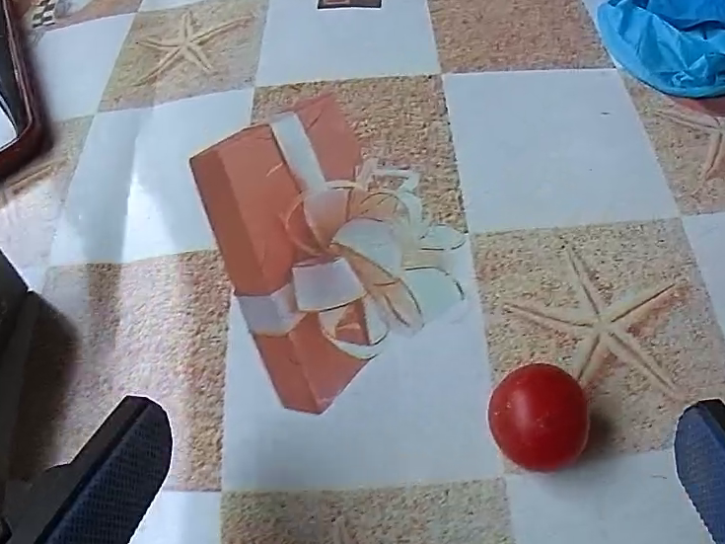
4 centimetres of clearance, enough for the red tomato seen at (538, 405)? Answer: Yep
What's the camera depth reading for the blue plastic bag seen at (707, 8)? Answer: About 19.0 centimetres
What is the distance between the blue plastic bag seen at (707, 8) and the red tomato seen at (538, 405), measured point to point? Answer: About 15.6 centimetres
